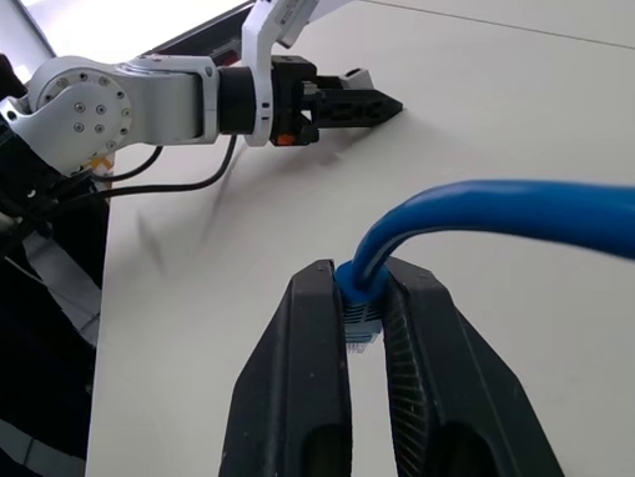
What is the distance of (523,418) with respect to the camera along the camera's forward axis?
0.203 ft

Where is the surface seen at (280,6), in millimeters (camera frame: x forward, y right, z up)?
(325, -25, 155)

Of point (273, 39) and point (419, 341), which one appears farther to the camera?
point (273, 39)

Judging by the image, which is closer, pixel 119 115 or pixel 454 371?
pixel 454 371

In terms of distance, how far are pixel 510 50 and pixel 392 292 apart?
367 millimetres

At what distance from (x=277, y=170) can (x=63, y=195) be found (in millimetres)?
164

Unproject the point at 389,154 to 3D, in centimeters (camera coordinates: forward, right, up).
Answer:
(33.7, 4.9, 5.7)

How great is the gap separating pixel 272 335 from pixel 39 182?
291mm

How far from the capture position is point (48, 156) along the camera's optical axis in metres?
0.294

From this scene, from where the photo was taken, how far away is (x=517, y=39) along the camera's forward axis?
0.396 m

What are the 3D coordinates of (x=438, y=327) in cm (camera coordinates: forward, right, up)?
(7.1, 1.7, -1.3)

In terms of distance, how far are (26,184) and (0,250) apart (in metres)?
0.052

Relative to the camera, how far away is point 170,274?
0.327m

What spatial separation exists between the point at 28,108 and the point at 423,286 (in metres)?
0.300

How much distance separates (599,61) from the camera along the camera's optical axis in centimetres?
32.1

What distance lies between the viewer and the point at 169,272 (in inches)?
12.89

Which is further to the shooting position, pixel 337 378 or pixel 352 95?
pixel 352 95

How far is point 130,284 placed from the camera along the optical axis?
337 mm

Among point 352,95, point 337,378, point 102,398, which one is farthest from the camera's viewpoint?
point 352,95

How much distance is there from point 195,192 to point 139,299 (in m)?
0.117

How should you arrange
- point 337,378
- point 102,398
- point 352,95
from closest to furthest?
1. point 337,378
2. point 102,398
3. point 352,95

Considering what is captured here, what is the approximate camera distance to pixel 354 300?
87mm

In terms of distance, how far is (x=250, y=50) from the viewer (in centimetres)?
33.8
